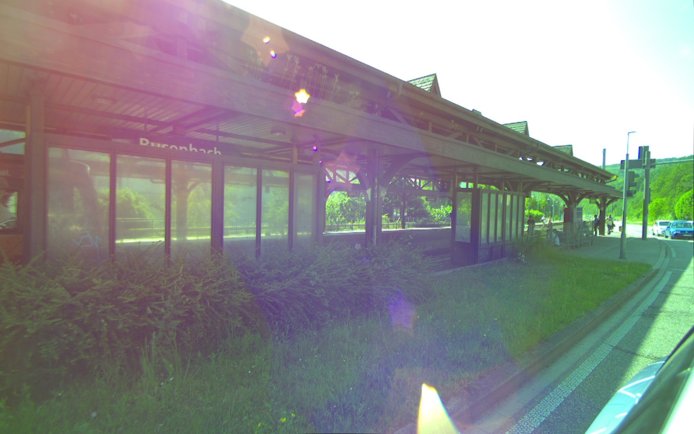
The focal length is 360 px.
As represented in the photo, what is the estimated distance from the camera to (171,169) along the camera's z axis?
444 centimetres

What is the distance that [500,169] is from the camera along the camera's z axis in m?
11.7

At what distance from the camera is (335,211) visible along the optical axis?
33.5 metres

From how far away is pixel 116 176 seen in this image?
13.3 ft

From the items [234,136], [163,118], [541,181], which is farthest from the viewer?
[541,181]

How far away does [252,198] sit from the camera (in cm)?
525

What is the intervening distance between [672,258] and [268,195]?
15.9 metres

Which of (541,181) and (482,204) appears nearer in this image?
(482,204)

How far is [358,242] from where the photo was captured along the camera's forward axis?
6.08 m

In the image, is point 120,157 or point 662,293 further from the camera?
point 662,293

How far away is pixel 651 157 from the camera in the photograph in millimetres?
25292

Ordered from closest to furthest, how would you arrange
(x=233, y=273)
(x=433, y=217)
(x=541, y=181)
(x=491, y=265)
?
(x=491, y=265) < (x=233, y=273) < (x=541, y=181) < (x=433, y=217)

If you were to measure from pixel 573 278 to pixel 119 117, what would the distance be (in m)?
8.99

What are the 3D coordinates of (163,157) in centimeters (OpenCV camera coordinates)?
(-221, -65, 443)

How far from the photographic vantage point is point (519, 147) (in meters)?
15.9

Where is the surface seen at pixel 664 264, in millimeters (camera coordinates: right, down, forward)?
(10354, 1602, 11535)

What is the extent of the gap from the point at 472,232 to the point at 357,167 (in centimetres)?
430

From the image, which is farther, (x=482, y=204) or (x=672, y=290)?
(x=482, y=204)

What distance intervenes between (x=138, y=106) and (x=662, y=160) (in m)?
32.1

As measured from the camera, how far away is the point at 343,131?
5778mm

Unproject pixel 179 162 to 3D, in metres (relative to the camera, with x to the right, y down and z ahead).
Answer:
(-2.06, -0.61, 4.53)

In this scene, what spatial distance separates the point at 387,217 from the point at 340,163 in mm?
24914

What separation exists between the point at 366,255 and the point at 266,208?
5.57 ft
